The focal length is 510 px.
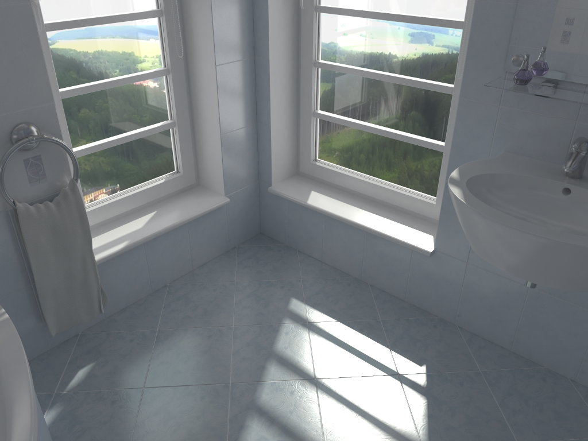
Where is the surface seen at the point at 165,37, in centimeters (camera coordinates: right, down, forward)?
(-58, -83, 230)

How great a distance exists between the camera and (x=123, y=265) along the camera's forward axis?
7.53 ft

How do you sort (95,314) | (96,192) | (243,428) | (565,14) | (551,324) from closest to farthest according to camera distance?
(565,14), (243,428), (551,324), (95,314), (96,192)

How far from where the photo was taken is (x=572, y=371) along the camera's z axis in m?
1.99

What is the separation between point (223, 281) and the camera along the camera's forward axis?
8.41 feet

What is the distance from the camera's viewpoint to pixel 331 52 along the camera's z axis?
7.98ft

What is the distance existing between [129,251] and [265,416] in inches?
37.9

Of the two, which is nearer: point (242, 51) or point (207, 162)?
point (242, 51)

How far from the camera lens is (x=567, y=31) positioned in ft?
5.15

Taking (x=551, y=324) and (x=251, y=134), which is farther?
(x=251, y=134)

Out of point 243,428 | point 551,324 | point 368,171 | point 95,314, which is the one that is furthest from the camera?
point 368,171

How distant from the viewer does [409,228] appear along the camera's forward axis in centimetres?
237

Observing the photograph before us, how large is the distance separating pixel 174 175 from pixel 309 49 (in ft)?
3.03

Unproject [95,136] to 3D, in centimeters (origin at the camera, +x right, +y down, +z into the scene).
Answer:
(-86, -36, 221)

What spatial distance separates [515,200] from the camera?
170cm

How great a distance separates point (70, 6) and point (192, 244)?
1181 millimetres

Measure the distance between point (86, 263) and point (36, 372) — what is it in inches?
18.8

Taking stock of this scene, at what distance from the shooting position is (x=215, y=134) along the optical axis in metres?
2.51

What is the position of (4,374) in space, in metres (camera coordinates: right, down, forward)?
(-0.82, 0.43, 1.43)

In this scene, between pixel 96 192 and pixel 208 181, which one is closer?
pixel 96 192

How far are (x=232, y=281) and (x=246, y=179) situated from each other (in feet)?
1.82

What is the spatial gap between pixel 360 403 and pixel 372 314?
516 millimetres

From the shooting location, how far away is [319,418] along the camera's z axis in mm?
1843
